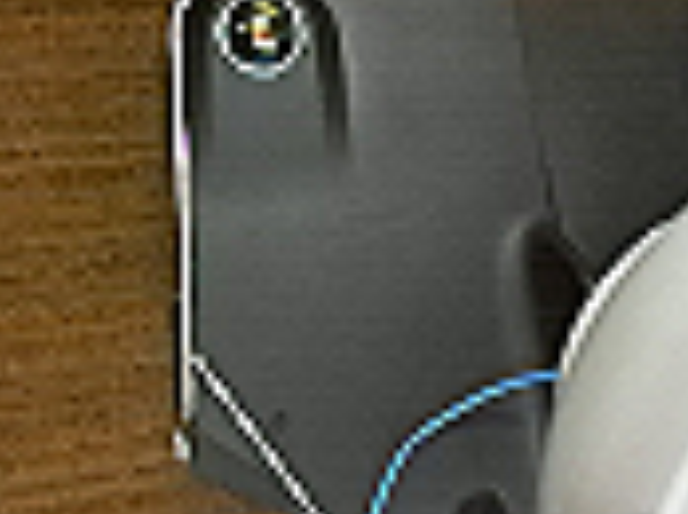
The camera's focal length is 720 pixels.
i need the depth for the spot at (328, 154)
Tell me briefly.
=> Estimated at 17.6 inches.
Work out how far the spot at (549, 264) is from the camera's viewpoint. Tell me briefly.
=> Its depth is about 17.4 inches.
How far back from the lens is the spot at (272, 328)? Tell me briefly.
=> 16.4 inches from the camera.
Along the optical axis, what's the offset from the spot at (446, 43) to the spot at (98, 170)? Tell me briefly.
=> 8.8 inches behind.
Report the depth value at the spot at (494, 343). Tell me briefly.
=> The camera is 16.7 inches from the spot at (494, 343).
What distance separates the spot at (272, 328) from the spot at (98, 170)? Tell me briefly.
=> 13.9 inches
